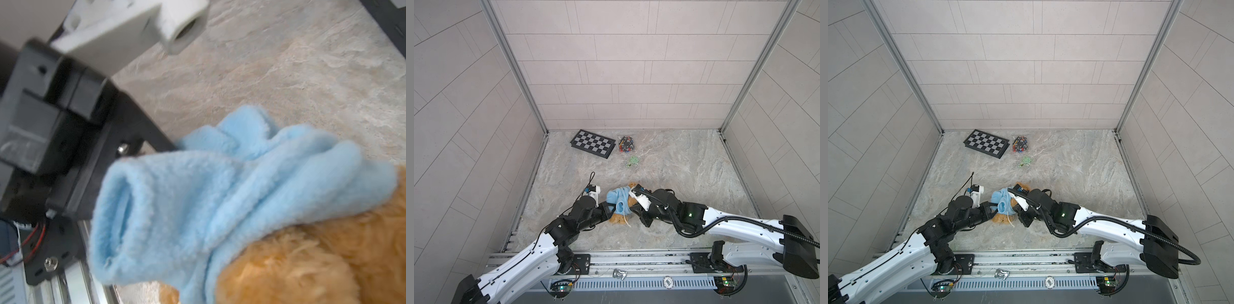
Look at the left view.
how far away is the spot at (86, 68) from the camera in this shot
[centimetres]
11.0 cm
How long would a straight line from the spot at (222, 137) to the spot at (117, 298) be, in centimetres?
22.4 cm
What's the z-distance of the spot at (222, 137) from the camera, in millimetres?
148 mm
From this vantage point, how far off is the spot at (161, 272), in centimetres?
9.5 cm
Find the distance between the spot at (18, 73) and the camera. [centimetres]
10.1 cm
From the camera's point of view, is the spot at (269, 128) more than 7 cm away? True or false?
True
